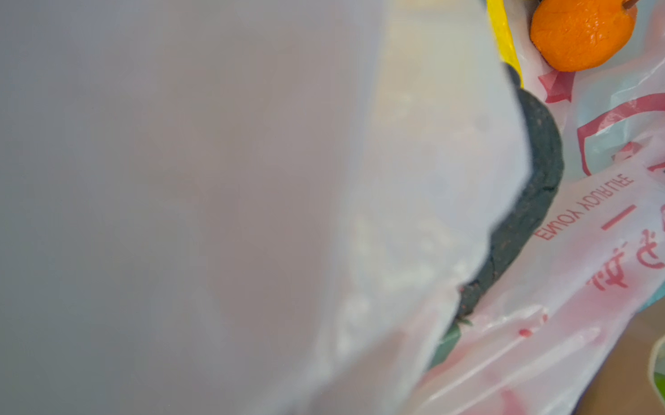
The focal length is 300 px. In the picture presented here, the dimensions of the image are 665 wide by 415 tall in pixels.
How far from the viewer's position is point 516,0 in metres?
0.19

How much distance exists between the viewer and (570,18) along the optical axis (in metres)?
0.18

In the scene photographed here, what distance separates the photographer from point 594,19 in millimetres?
171

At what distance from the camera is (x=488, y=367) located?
9.8cm

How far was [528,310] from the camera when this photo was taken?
10.2 centimetres

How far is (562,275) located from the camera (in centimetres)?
10.6

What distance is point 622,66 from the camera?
17.8 centimetres

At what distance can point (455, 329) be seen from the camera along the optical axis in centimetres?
9.6

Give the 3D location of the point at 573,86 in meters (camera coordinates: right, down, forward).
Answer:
(0.153, -0.072, 0.193)

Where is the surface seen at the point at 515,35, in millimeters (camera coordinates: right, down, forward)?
(114, -101, 187)

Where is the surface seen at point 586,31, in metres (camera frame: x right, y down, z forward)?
(0.148, -0.096, 0.175)

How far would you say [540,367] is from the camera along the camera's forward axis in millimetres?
101
